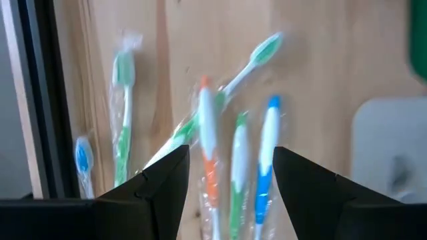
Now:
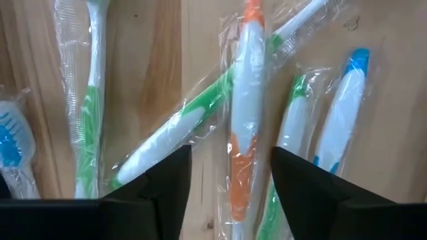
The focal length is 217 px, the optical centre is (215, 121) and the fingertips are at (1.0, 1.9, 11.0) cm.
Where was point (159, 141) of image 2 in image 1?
[160, 155]
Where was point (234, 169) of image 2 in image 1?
[207, 169]
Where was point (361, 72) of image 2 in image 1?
[276, 109]
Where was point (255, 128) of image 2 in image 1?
[214, 144]
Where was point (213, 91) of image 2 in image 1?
[189, 125]
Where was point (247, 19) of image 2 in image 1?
[202, 86]
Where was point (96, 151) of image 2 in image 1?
[126, 162]
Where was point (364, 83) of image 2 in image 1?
[278, 115]
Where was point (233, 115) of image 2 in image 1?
[201, 138]
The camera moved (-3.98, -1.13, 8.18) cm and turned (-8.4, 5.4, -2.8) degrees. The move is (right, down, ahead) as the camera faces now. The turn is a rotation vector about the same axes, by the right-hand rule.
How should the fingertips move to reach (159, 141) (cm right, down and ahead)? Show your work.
Same point in image 1: (160, 155)
Lens distortion: small
Without the rotation = (160, 155) rotated by (8.4, -5.4, 2.8) degrees = (138, 120)
Disparity in x = 138 - 159 = -21 px
Pixels from centre = 138 - 215 = -77 px
Depth = (focal length * move right - pixels from centre * move ahead) / disparity = (217 * (-3.98) - (-77) * 8.18) / (-21) = (-863.66 - (-629.86)) / (-21) = -233.8 / (-21) = 11.1 cm
Right of the camera = (x - centre x) * depth / focal length = (159 - 215) * 11.1 / 217 = -2.9 cm
Down from the camera = (y - centre y) * depth / focal length = (141 - 121) * 11.1 / 217 = 1.0 cm
From the fingertips = (right, down, depth) - fingertips = (-2.9, 1.0, 11.1) - (1.0, 1.9, 11.0) = (-3.9, -0.9, 0.1) cm
Between the fingers? maybe
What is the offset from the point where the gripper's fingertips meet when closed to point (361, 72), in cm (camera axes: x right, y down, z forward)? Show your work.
Same point in image 1: (276, 109)
Lens distortion: small
Without the rotation = (276, 109) rotated by (8.4, -5.4, 2.8) degrees = (257, 80)
Disparity in x = 257 - 361 = -104 px
Pixels from centre = 257 - 215 = 42 px
Depth = (focal length * move right - pixels from centre * move ahead) / disparity = (217 * (-3.98) - 42 * 8.18) / (-104) = (-863.66 - 343.56) / (-104) = -1207.22 / (-104) = 11.6 cm
Right of the camera = (x - centre x) * depth / focal length = (361 - 215) * 11.6 / 217 = 7.8 cm
Down from the camera = (y - centre y) * depth / focal length = (72 - 121) * 11.6 / 217 = -2.6 cm
From the fingertips = (right, down, depth) - fingertips = (7.8, -2.6, 11.6) - (1.0, 1.9, 11.0) = (6.8, -4.5, 0.6) cm
Between the fingers? no
